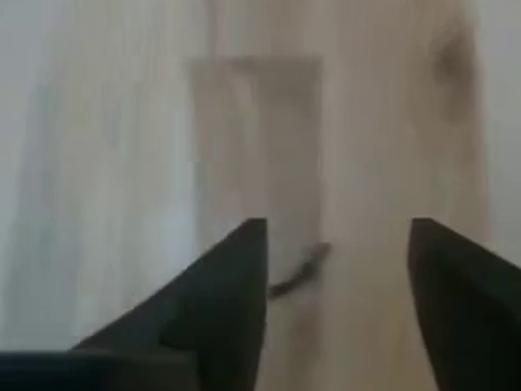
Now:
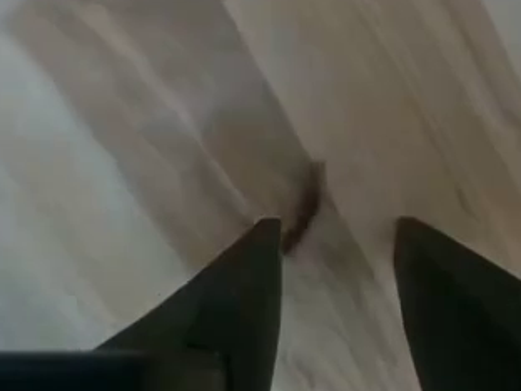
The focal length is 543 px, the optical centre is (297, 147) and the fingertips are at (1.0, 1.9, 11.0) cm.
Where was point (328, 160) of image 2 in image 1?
[335, 249]
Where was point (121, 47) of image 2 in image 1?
[244, 112]
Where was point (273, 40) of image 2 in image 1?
[341, 157]
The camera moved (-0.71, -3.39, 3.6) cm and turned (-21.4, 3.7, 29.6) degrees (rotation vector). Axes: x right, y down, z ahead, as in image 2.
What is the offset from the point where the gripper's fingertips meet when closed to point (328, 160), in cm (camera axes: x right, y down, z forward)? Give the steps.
Match in image 1: (335, 249)
Lens distortion: small
Corrected for the turn = (335, 249) rotated by (21.4, -3.7, -29.6) degrees = (295, 29)
Parallax in y = 29 - 160 = -131 px
Pixels from centre = 29 - 147 = -118 px
Depth = (focal length * move down - pixels from centre * move ahead) / parallax = (543 * (-3.39) - (-118) * 3.6) / (-131) = (-1840.77 - (-424.8)) / (-131) = -1415.97 / (-131) = 10.8 cm
Right of the camera = (x - centre x) * depth / focal length = (328 - 297) * 10.8 / 543 = 0.6 cm
Down from the camera = (y - centre y) * depth / focal length = (160 - 147) * 10.8 / 543 = 0.3 cm
Offset = (right, down, depth) - fingertips = (0.6, 0.3, 10.8) - (1.0, 1.9, 11.0) = (-0.4, -1.6, -0.2) cm
Between the fingers? maybe
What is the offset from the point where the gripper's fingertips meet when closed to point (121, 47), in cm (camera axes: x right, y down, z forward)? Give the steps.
Match in image 1: (244, 112)
Lens distortion: small
Corrected for the turn = (244, 112) rotated by (21.4, -3.7, -29.6) degrees = (137, -53)
Parallax in y = -53 - 47 = -100 px
Pixels from centre = -53 - 147 = -200 px
Depth = (focal length * move down - pixels from centre * move ahead) / parallax = (543 * (-3.39) - (-200) * 3.6) / (-100) = (-1840.77 - (-720)) / (-100) = -1120.77 / (-100) = 11.2 cm
Right of the camera = (x - centre x) * depth / focal length = (121 - 297) * 11.2 / 543 = -3.6 cm
Down from the camera = (y - centre y) * depth / focal length = (47 - 147) * 11.2 / 543 = -2.1 cm
Offset = (right, down, depth) - fingertips = (-3.6, -2.1, 11.2) - (1.0, 1.9, 11.0) = (-4.6, -4.0, 0.2) cm
Between the fingers? no
